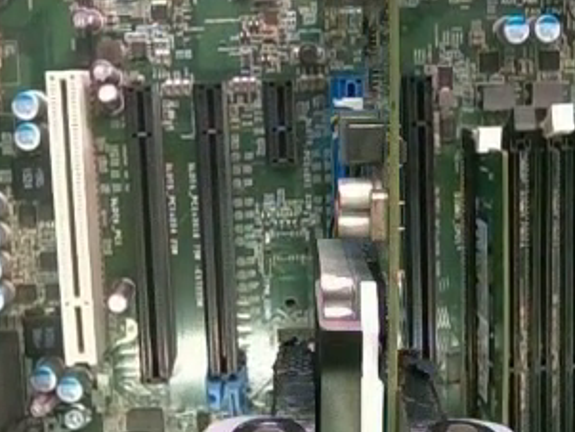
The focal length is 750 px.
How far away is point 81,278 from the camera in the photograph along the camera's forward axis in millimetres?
223

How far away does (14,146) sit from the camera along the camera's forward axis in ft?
0.740

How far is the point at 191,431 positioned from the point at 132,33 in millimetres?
124

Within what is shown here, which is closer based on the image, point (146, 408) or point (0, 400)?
point (0, 400)

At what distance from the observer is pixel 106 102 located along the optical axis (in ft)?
0.704

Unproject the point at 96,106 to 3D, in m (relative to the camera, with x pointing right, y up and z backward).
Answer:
(-0.057, 0.033, -0.224)

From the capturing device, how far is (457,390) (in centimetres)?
24.1

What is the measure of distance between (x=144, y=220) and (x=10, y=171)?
4.3 cm

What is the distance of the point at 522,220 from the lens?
0.230 m

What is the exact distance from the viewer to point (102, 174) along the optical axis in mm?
228

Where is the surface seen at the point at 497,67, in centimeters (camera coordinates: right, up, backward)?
(6.4, 4.5, -22.3)

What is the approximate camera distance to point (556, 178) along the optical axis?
0.741 ft

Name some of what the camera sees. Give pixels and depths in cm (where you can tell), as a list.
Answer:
- gpu [350, 304]
- green motherboard [220, 18]: 22.1 cm

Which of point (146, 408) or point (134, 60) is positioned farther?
point (146, 408)

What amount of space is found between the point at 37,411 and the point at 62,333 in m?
0.023

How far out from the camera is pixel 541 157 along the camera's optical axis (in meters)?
0.222

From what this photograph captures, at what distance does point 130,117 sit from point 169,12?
1.32 inches
